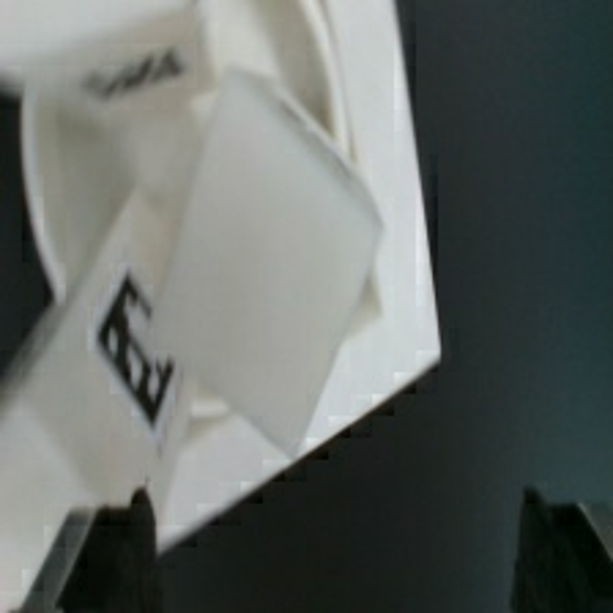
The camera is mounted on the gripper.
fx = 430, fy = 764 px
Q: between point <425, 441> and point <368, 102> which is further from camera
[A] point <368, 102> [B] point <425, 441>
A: B
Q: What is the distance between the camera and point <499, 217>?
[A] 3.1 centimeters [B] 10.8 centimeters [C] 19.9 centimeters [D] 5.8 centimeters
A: C
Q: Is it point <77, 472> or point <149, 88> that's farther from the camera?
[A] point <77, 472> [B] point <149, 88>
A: B
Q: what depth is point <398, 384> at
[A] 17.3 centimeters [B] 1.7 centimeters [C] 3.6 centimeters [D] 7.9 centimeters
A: A
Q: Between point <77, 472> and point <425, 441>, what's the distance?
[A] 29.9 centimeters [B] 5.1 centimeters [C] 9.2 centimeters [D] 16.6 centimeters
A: D
